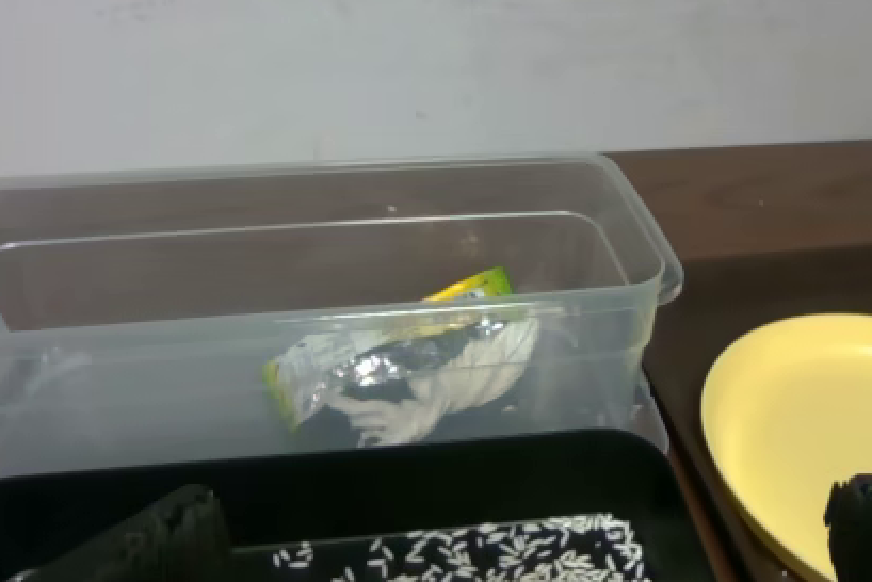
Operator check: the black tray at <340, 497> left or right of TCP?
Left.
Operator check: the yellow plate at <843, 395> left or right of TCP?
Right.
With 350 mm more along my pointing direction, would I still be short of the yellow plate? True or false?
False.
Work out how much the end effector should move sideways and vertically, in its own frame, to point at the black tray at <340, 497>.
70 mm left and 121 mm down.
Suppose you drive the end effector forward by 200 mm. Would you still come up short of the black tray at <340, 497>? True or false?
False.
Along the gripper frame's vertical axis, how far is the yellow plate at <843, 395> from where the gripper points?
136 mm down.
